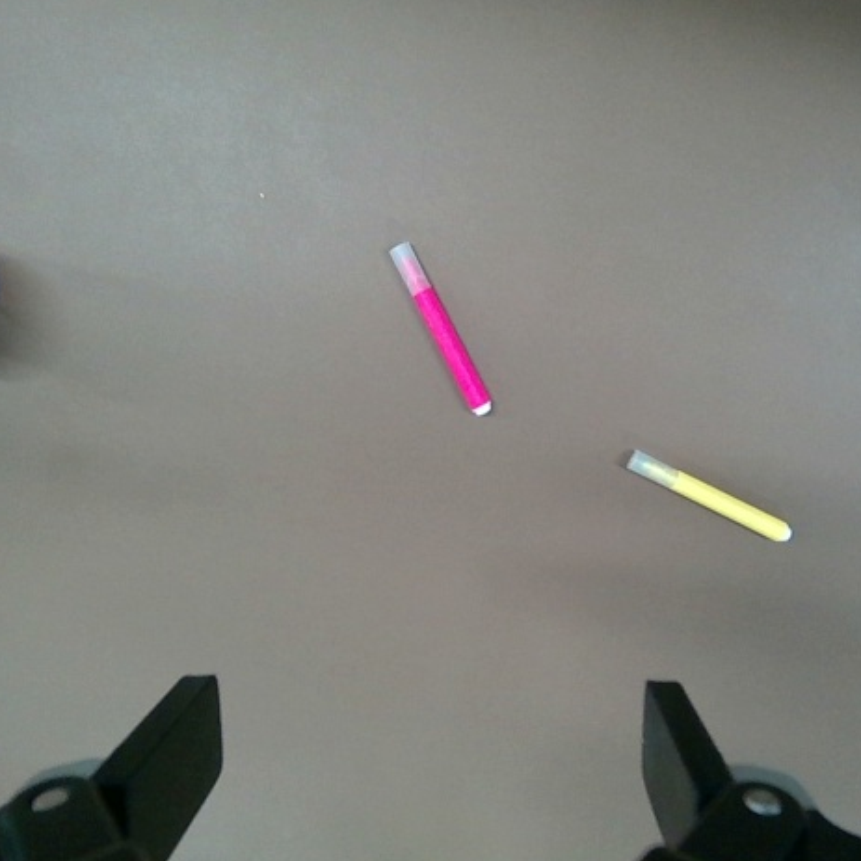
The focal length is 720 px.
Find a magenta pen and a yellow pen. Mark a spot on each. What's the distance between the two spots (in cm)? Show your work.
Magenta pen: at (443, 335), depth ≈ 51.2 cm
Yellow pen: at (718, 499), depth ≈ 52.8 cm
Gap across the image ≈ 23.3 cm
Depth gap = 52.8 − 51.2 = 1.6 cm
Distance = √(gap across the image² + depth gap²) = √(23.3² + 1.6²) = 23.4 cm
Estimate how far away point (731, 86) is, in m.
0.483
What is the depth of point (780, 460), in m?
0.531
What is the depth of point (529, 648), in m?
0.567
